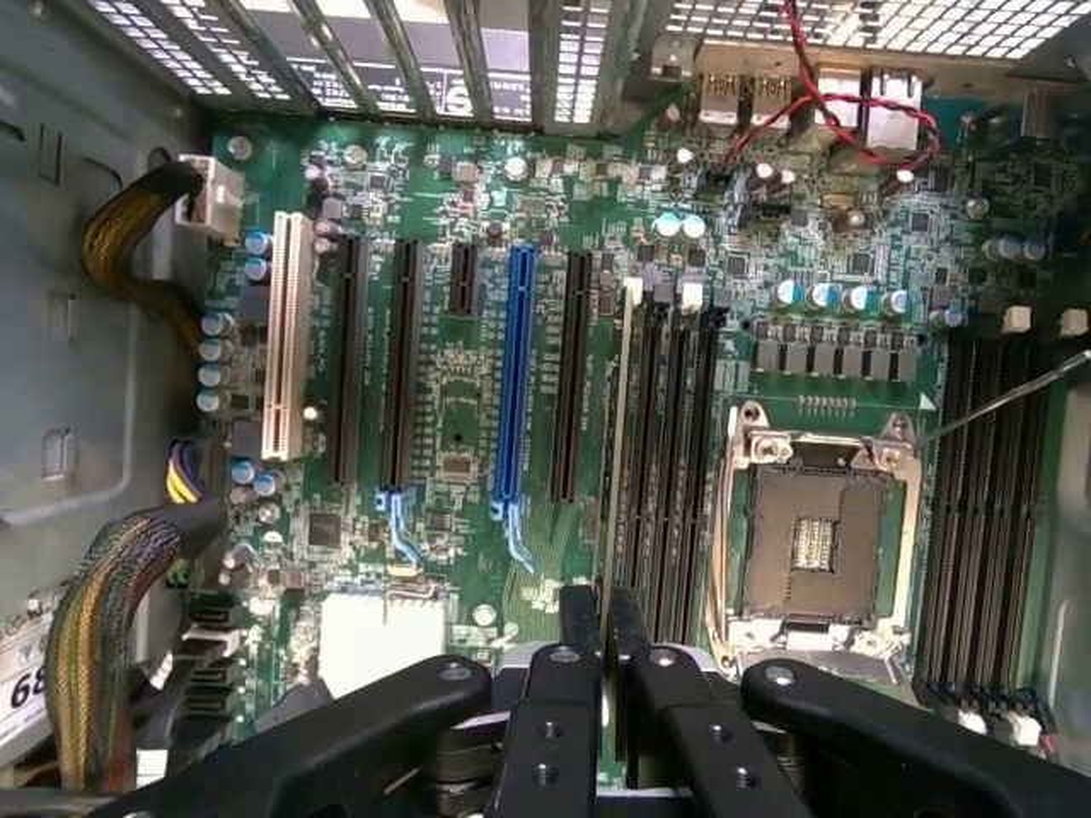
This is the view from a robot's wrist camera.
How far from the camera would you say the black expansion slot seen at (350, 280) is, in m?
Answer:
0.232 metres or so.
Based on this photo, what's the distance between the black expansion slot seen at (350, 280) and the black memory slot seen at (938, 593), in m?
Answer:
The distance is about 0.244 metres.
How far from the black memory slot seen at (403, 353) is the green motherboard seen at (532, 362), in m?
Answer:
Close to 0.046 metres.
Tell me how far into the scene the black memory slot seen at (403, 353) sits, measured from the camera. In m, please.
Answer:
0.234 metres or so.
